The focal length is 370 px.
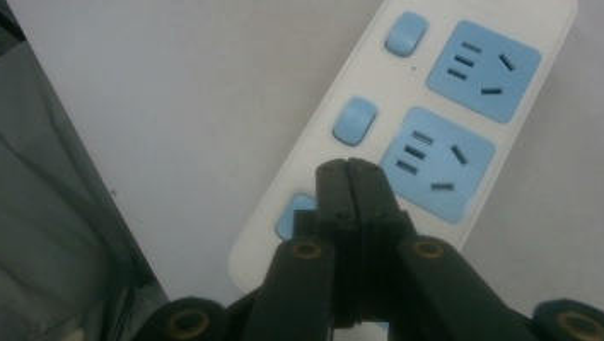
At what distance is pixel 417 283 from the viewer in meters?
0.062

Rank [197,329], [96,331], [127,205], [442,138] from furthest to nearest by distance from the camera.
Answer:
[96,331] > [127,205] > [442,138] > [197,329]

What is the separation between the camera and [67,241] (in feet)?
0.752

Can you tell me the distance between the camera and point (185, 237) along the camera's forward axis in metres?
0.168

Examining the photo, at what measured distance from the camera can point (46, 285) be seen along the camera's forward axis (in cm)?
21.5

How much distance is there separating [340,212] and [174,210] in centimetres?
11.2

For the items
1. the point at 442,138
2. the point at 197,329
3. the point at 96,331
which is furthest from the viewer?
the point at 96,331

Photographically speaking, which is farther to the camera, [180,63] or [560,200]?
[180,63]

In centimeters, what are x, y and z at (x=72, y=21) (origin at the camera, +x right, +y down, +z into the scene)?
(-12.2, -8.0, 19.9)

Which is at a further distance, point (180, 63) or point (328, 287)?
point (180, 63)

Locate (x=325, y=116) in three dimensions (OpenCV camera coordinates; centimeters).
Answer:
(0.9, -2.1, 14.2)

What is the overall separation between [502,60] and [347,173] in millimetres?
86

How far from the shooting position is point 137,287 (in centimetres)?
26.7

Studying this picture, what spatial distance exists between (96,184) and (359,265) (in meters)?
0.215

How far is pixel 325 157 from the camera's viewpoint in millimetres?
138

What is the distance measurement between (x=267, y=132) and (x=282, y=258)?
111 millimetres

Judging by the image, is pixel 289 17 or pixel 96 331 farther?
pixel 96 331

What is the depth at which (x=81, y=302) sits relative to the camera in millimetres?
221

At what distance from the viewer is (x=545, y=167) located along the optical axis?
155mm

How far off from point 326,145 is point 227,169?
55 millimetres

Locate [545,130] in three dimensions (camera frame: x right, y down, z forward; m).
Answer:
(0.107, -0.018, 0.158)

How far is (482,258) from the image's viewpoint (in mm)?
151

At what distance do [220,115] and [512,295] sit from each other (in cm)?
14.9
